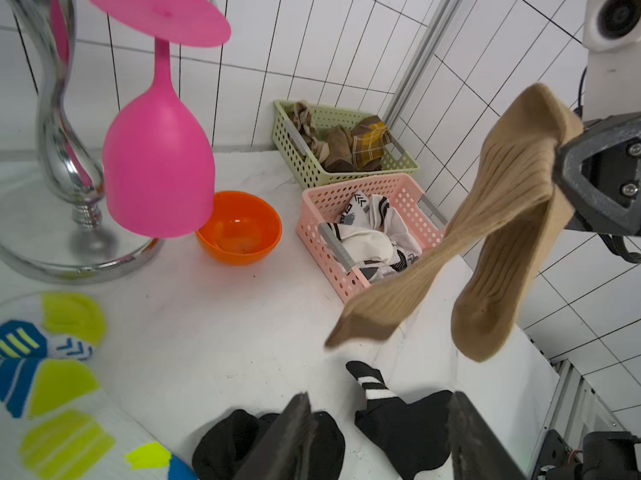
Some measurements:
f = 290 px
* **direct distance the black socks at (407, 423)–the tan sock at (510, 206):** 33 centimeters
* **direct distance the surface at (139, 177)–the surface at (46, 157):** 15 centimeters
* **direct distance the surface at (33, 93)–the surface at (251, 136):** 30 centimeters
* **direct distance the surface at (637, 283)–the surface at (27, 404):** 84 centimeters
